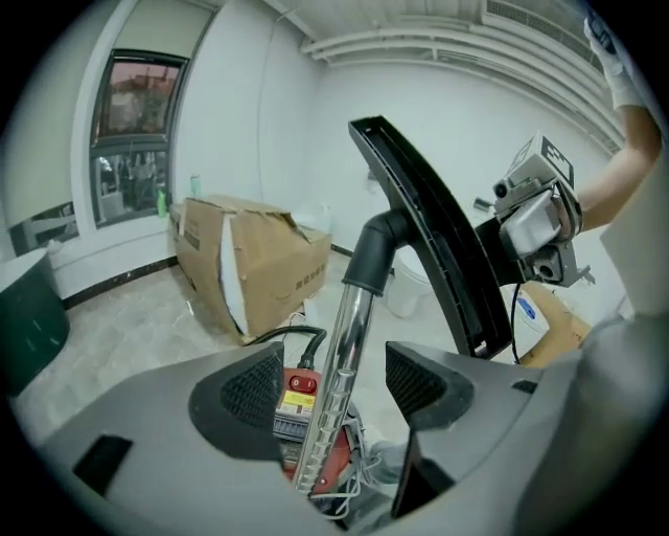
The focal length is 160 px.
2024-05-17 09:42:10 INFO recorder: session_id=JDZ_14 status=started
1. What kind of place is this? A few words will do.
A white-walled room with exposed pipes
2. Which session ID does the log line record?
The log line records the session ID JDZ_14.
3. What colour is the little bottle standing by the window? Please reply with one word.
Green
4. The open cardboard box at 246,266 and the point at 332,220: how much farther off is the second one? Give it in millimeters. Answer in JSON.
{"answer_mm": 1395}
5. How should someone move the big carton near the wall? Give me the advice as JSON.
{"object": "cardboard box", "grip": "two hands, supporting the base", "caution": "check for contents and avoid pulling on the loose flaps"}
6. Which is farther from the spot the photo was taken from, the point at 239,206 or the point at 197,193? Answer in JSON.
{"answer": "point at 197,193"}
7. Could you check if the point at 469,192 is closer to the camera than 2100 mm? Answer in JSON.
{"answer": true}
